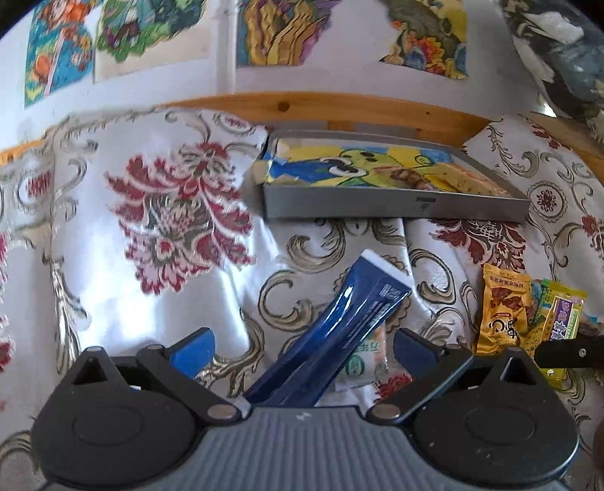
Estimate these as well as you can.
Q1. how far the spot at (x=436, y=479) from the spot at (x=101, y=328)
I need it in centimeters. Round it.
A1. 17

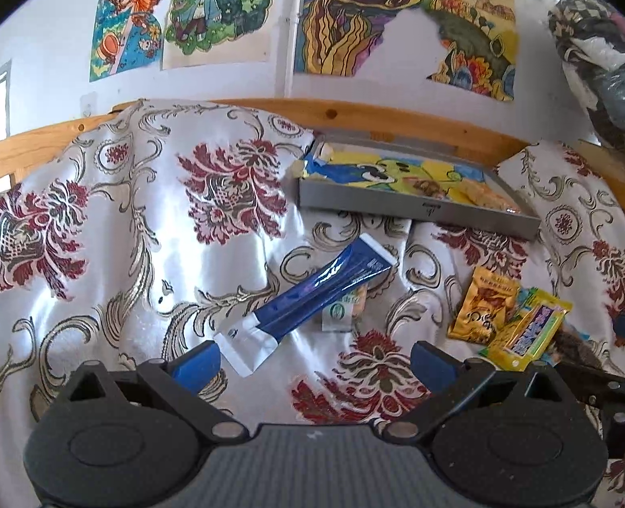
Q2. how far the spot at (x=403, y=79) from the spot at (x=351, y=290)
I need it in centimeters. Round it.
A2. 54

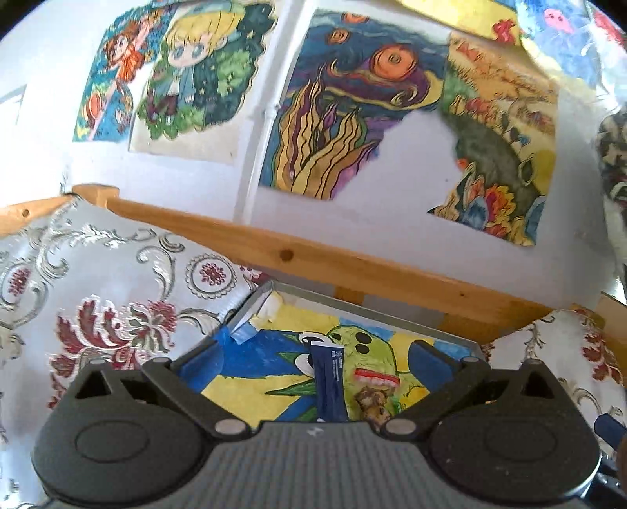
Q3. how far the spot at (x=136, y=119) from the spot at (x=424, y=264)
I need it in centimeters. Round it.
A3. 65

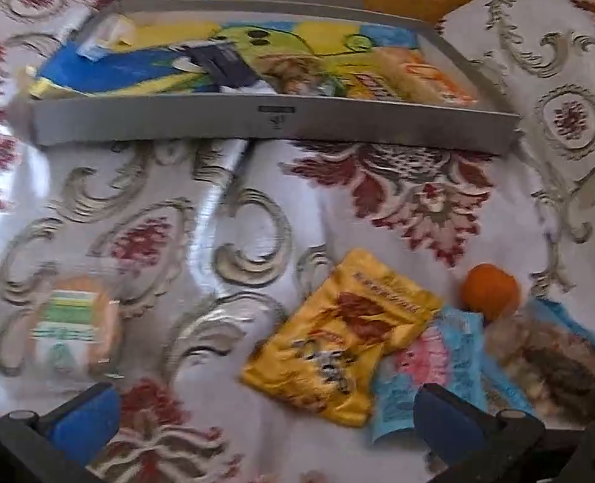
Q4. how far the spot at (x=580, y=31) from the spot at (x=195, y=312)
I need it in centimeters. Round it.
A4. 42

